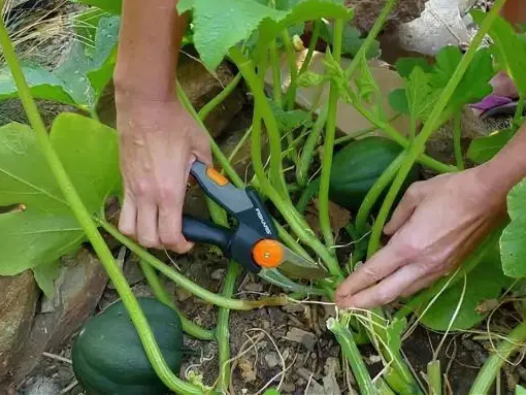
Hey, how wide's the dark green pumpkin located at 363,170?
Answer:
0.11 metres
Determine whether the pruning shears is narrower than 0.16 metres.
Answer:
yep
Tell me how far it is between the plant stem located at 433,120 and the large lobed leaf located at 33,190.
Answer:
0.48 metres
